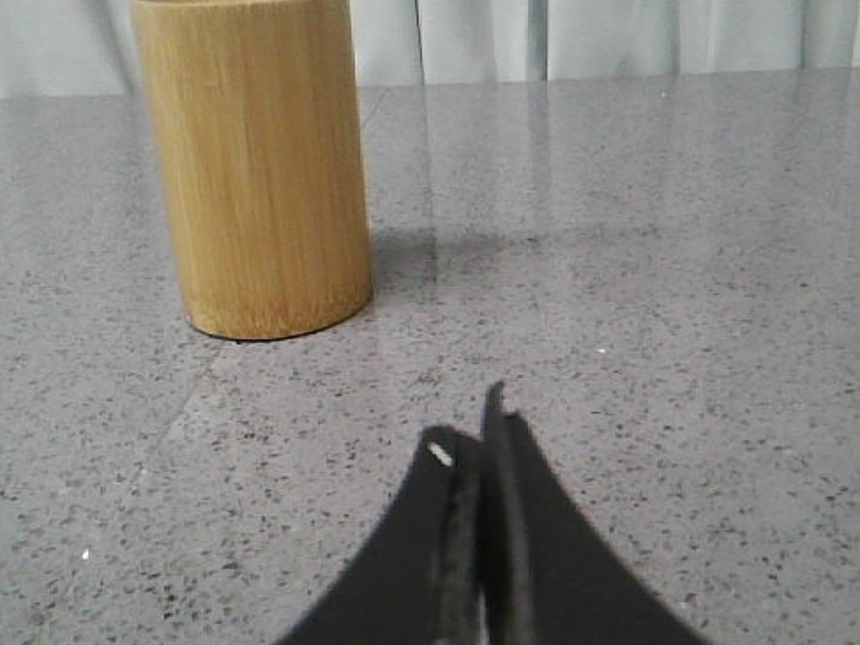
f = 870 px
Where do I need to move, side to side and up and down, to be pointing at the wooden cylinder seen at (244, 59)?
8.0 centimeters to the left, then 2.7 centimeters up
How far does the hand need to go straight ahead to be even with the wooden cylinder seen at (244, 59)?
20.9 centimeters
